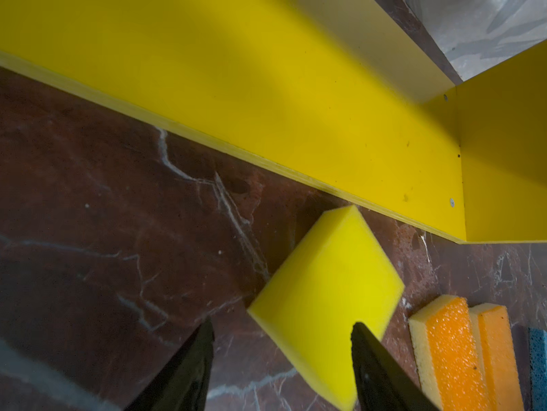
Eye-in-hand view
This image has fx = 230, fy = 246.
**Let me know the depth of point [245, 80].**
14.2 cm

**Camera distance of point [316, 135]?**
16.5 cm

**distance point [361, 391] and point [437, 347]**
15.5 cm

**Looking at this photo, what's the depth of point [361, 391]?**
8.2 cm

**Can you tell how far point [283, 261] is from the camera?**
14.9 cm

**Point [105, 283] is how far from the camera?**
10.4 cm

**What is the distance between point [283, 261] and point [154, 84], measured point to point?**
11.6 cm

